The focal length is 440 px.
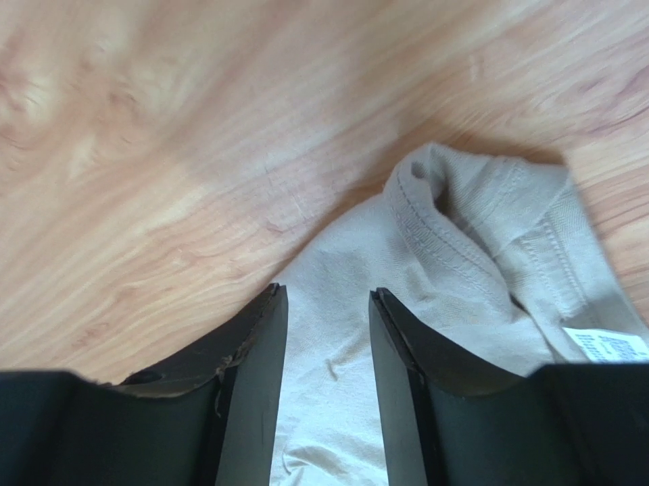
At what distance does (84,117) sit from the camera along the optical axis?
17.5 cm

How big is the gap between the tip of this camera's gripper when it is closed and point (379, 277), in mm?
47

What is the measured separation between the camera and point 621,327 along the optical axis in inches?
6.91

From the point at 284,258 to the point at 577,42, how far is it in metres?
0.14

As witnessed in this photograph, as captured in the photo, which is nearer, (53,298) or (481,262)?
(481,262)

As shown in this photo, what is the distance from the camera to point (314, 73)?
14.2 centimetres

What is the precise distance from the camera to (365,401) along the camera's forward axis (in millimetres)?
251

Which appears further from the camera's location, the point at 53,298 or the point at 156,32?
the point at 53,298

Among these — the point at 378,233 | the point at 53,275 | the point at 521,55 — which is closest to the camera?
the point at 521,55

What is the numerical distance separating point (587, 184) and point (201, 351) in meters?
0.13

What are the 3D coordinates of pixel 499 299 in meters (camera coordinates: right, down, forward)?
(0.071, 0.023, 0.176)

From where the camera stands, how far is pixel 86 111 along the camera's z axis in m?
0.17

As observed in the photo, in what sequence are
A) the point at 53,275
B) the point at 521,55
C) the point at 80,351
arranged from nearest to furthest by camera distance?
1. the point at 521,55
2. the point at 53,275
3. the point at 80,351

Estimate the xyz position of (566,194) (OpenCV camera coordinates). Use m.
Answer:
(0.082, -0.016, 0.147)

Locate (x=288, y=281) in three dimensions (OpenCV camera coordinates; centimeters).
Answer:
(-1.7, 1.8, 20.3)

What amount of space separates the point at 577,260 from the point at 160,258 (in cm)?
18.6

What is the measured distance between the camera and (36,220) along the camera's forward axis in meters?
0.22

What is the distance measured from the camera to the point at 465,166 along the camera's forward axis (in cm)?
14.8

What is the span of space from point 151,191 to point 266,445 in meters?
0.13

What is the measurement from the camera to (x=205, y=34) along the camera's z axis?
14.2cm

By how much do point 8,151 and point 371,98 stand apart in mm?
168

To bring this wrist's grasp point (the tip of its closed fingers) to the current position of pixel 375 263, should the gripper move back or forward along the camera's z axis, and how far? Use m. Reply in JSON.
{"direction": "forward", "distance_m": 0.036}

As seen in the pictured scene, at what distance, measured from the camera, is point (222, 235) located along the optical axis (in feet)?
0.65

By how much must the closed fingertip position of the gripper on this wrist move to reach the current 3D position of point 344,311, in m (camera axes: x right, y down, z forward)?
(0.009, 0.016, 0.059)

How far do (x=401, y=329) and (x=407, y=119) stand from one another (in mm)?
76

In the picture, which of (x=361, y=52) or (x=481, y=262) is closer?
(x=361, y=52)

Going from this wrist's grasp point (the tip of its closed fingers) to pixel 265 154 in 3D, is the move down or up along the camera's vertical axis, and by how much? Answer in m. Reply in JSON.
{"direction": "up", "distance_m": 0.051}
